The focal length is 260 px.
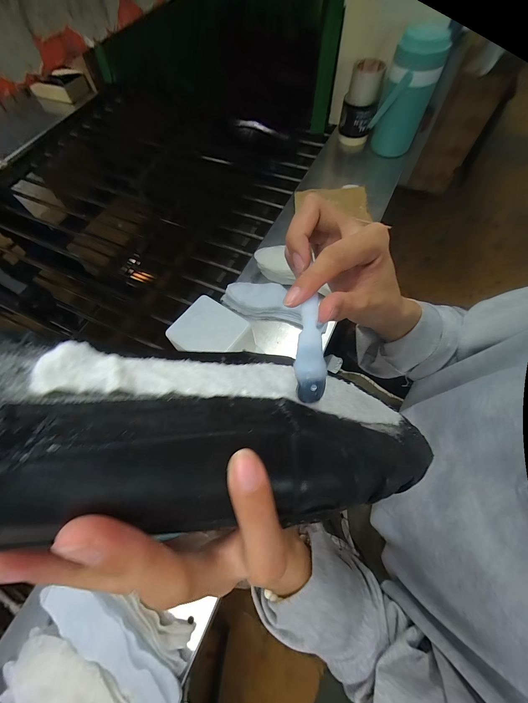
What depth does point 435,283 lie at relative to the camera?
61.36 inches

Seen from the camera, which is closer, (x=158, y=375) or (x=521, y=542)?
(x=158, y=375)

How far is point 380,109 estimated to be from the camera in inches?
27.03

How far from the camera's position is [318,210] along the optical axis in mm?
182

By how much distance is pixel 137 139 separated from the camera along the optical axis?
1047mm

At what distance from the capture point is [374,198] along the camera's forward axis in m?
0.739

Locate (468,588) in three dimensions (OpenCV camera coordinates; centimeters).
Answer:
(13.8, 16.1, 17.8)

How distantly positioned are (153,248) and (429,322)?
102.9 cm

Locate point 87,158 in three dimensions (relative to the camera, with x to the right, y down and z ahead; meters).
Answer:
(-0.671, -0.736, 1.000)

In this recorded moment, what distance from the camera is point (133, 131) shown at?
3.324 feet

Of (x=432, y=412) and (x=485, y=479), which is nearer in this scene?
(x=485, y=479)

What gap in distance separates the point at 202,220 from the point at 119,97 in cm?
63.6

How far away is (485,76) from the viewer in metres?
1.344

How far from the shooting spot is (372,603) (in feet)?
0.762

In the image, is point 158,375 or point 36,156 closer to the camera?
point 158,375

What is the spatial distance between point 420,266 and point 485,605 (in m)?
1.782

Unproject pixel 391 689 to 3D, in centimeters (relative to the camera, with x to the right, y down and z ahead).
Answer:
(8.6, 22.9, 17.8)

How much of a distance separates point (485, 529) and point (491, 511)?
0.051ft

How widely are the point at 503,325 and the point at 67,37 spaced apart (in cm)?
49.4

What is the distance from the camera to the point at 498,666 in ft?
0.516

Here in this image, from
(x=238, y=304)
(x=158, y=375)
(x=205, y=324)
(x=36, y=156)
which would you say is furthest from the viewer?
(x=36, y=156)

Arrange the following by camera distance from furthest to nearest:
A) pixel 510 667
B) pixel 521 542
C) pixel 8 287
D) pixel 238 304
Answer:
pixel 8 287 → pixel 238 304 → pixel 521 542 → pixel 510 667

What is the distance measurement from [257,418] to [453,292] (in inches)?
73.99
